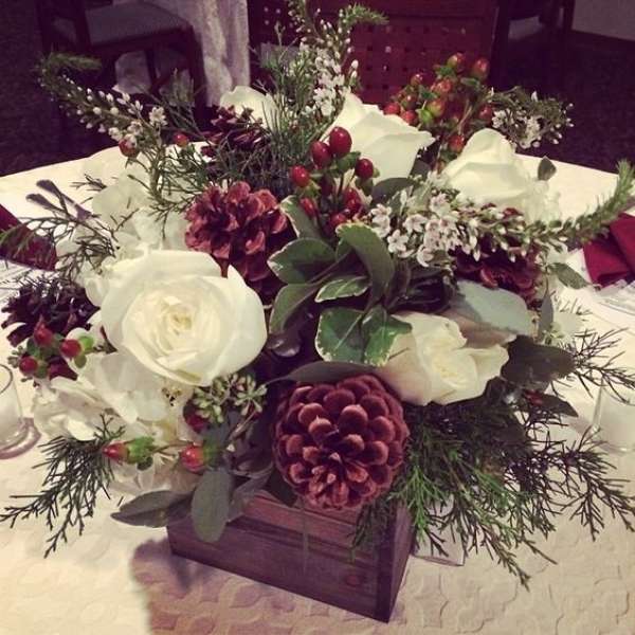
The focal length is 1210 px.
gripper aperture needed for the large pine cone located at (340, 441)? Use cm. -> Around 7.0 cm across.
How wide must the gripper open to fit around the white rose located at (181, 315)? Use cm. -> That'd be about 8.8 cm.
What depth would a depth sensor at the camera report for the green leaf located at (326, 372)? Use cm. -> Depth: 63.7 cm.
Checking: how far is the white rose located at (181, 315) from my camera right now? Use cm. -> That's 63.8 cm.
